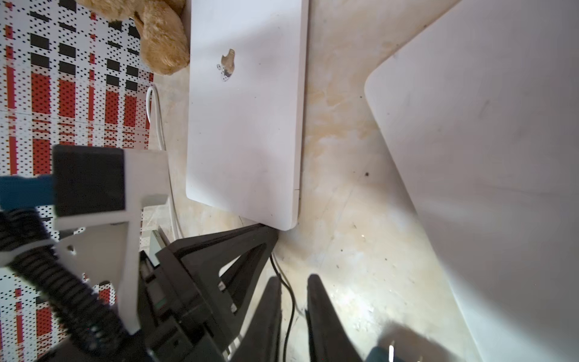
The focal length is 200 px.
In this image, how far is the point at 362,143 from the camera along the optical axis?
0.14 meters

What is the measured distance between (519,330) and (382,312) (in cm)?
6.4

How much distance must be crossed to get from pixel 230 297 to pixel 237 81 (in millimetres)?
193

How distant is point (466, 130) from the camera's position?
0.317ft

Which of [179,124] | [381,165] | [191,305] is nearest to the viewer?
[191,305]

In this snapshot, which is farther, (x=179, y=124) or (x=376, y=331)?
(x=179, y=124)

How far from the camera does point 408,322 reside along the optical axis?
0.12m

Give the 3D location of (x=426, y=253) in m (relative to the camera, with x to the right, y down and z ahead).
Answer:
(0.078, 0.040, 0.117)

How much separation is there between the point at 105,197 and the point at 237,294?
0.11 m

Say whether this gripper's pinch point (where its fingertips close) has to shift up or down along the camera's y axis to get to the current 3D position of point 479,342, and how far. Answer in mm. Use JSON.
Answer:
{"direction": "down", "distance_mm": 21}

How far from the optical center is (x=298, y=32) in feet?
0.54

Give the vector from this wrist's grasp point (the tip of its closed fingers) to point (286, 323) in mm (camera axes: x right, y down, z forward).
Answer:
(-5, 75, 93)

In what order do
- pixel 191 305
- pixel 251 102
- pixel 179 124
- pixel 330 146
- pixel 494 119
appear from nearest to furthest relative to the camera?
pixel 494 119, pixel 191 305, pixel 330 146, pixel 251 102, pixel 179 124

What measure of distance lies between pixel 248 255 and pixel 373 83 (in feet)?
0.53

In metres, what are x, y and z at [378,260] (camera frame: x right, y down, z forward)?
(0.058, 0.051, 0.134)

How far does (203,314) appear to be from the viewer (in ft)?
0.38

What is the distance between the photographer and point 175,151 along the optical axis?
1.245 feet

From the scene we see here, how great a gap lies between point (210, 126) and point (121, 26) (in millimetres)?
424

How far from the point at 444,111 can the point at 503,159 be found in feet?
0.10

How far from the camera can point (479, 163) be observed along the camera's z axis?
3.68 inches

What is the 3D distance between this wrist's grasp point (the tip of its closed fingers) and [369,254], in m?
0.07

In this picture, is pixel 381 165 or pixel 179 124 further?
pixel 179 124

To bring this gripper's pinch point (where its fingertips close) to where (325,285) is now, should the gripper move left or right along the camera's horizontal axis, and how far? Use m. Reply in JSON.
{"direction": "right", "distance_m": 0.026}

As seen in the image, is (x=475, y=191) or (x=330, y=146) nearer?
(x=475, y=191)

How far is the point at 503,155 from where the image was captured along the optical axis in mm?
88

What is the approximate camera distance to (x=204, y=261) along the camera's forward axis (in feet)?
0.45

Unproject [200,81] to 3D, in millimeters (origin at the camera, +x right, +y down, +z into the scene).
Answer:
(-127, -125, 282)
